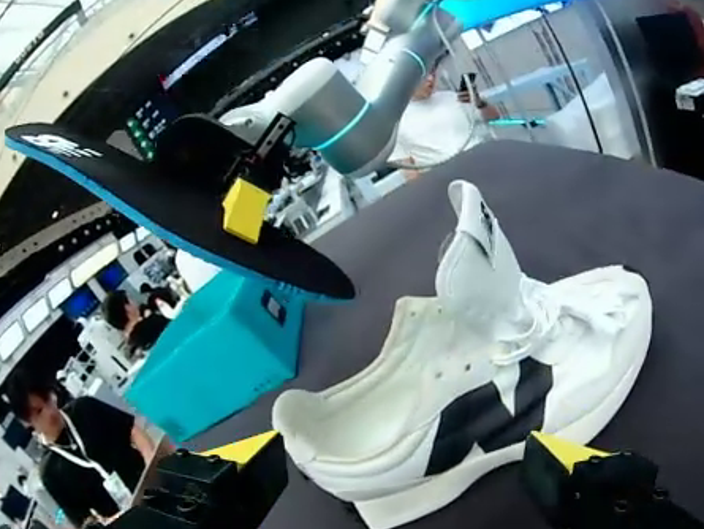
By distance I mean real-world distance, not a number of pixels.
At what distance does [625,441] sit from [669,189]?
1.203 ft

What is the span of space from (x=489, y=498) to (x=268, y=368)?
341mm

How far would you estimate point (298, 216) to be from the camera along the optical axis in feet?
8.651

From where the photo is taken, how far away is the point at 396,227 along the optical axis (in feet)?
2.354

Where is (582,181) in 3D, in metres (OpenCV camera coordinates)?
(0.360, -0.149, 0.435)

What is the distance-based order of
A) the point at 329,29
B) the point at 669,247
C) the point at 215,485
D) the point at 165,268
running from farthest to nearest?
1. the point at 165,268
2. the point at 329,29
3. the point at 669,247
4. the point at 215,485

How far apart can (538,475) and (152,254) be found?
8638 mm

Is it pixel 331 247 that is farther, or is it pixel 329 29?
pixel 329 29

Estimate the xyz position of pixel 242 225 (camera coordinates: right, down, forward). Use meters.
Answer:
(-0.061, -0.022, 0.179)

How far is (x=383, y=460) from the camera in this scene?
0.536 ft

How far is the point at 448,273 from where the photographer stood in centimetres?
13.6

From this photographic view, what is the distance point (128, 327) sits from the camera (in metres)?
1.579

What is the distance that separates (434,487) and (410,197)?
75.4cm

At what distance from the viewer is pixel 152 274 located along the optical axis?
268.81 inches

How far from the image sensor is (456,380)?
0.528 feet

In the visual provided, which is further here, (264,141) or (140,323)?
(140,323)

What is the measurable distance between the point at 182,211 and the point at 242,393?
14.59 inches

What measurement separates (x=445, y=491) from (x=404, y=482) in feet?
0.129

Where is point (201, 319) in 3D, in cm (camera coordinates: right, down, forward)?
(-38.7, 12.5, 78.8)

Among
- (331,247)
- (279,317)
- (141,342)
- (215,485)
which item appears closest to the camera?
(215,485)

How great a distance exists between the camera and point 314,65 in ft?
1.056

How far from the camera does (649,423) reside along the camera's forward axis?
13.5 cm
